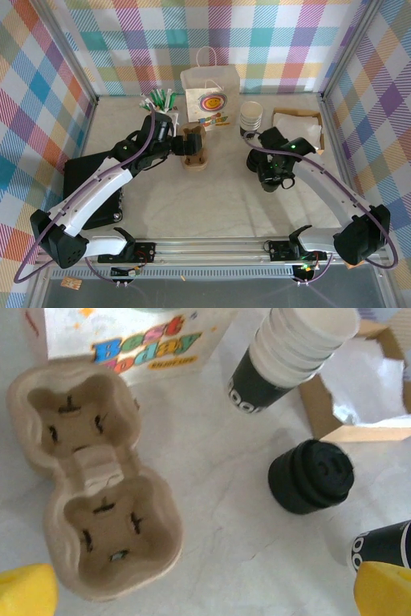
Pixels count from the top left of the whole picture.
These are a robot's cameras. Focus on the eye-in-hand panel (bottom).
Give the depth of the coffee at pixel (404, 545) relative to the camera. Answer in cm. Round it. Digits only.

30

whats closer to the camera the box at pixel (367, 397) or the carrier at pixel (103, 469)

carrier

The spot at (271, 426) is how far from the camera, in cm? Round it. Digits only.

47

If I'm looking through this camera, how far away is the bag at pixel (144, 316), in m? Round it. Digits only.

0.30

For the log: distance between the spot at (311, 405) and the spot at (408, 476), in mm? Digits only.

226

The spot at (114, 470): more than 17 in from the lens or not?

no

